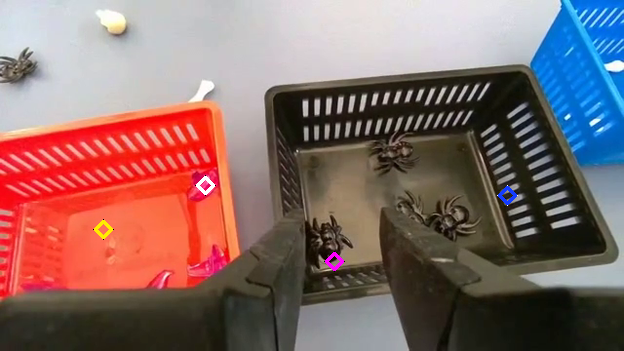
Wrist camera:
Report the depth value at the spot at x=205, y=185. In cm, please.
Approximately 20.3 cm.

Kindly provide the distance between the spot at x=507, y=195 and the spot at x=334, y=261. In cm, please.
Approximately 11.6 cm.

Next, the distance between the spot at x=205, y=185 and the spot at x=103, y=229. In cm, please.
Approximately 6.7 cm.

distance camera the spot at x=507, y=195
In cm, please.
Approximately 19.7 cm.

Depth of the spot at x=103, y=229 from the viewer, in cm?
Approximately 19.5 cm.

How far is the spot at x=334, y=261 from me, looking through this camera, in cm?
Approximately 19.1 cm.

